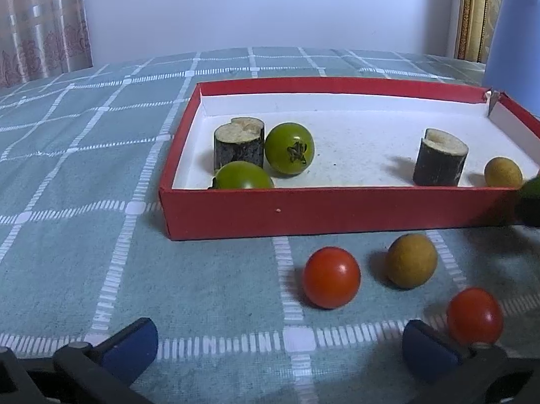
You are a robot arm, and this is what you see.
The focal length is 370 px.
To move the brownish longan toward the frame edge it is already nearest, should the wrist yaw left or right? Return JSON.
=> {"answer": "left"}
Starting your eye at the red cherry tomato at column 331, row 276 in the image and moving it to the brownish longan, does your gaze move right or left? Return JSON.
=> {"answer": "right"}
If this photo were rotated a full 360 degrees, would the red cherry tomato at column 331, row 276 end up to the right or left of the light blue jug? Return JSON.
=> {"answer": "left"}
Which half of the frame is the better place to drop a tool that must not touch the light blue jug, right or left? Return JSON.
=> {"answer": "left"}
